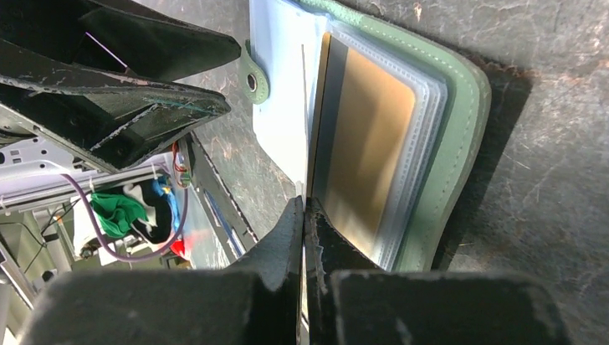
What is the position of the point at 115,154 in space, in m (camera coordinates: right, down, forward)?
(-0.110, -0.011, 0.210)

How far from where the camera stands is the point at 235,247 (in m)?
0.410

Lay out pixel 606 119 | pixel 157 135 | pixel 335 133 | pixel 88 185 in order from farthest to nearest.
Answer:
pixel 88 185 → pixel 157 135 → pixel 335 133 → pixel 606 119

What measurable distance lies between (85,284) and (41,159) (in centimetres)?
54.2

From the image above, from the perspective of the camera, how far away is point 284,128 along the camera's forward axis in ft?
0.624

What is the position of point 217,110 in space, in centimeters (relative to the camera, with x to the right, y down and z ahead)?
(-4.7, -3.3, 19.5)

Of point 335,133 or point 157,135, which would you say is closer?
point 335,133

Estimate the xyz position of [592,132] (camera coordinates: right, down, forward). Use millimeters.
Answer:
(59, -8, 73)

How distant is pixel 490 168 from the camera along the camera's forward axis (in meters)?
0.096

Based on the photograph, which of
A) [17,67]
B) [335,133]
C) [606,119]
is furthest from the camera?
[17,67]

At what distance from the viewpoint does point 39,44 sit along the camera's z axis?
0.625ft

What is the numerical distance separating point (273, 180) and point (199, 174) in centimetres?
28.9

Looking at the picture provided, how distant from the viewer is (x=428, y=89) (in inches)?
3.57

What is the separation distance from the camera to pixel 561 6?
0.235ft

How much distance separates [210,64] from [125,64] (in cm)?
5.5

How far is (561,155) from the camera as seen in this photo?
0.260 feet

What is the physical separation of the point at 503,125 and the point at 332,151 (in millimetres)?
67

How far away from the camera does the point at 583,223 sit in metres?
0.079

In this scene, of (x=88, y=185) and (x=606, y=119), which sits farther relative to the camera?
(x=88, y=185)

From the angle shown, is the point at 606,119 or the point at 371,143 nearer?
the point at 606,119

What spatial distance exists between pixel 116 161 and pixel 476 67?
197 mm

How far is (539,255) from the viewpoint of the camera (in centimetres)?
9.0

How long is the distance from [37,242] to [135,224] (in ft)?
0.711
